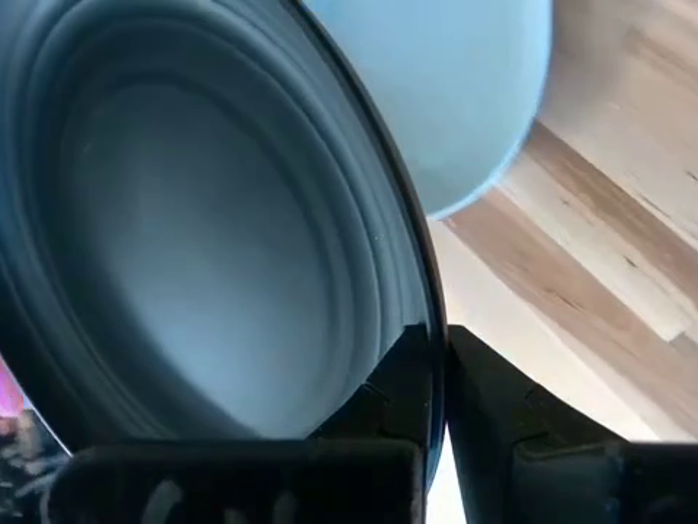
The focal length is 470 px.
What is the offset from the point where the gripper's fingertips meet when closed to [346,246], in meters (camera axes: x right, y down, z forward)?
(-0.022, -0.024, 0.019)

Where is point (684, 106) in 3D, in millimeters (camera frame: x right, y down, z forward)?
(145, -67, 188)

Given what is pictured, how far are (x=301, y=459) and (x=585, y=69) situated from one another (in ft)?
0.776

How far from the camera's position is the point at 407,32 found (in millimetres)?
275

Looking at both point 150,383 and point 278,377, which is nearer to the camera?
point 278,377

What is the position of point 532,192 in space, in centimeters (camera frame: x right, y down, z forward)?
(10.1, -3.8, 24.9)

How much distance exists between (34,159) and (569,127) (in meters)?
0.228

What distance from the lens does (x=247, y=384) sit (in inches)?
6.44

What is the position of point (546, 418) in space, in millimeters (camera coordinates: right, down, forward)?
(27, 21, 62)

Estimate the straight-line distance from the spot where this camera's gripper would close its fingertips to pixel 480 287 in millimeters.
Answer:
196

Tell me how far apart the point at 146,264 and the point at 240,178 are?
2.23 inches

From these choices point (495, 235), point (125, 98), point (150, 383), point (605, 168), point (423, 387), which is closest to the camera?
point (423, 387)

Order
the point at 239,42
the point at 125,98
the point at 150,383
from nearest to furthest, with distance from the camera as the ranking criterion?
1. the point at 239,42
2. the point at 125,98
3. the point at 150,383

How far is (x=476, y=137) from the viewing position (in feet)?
0.848

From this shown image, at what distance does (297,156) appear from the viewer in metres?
0.128

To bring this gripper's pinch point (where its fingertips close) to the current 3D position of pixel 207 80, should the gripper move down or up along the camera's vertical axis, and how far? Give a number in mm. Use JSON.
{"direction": "up", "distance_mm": 71}

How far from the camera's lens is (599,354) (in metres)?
0.248

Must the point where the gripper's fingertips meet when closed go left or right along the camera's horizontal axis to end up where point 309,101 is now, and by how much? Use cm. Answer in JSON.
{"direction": "left", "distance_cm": 3.1}

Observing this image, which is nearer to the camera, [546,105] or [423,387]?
[423,387]

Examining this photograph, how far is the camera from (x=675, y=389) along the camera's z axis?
0.223m

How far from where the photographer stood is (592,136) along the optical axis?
0.218 m

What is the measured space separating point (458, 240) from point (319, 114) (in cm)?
19.6

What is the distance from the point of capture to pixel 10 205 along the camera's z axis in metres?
0.182

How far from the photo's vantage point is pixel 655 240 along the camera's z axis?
211 mm

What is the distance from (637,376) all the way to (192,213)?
0.232 metres

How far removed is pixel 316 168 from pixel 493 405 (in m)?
0.080

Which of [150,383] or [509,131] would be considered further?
[509,131]
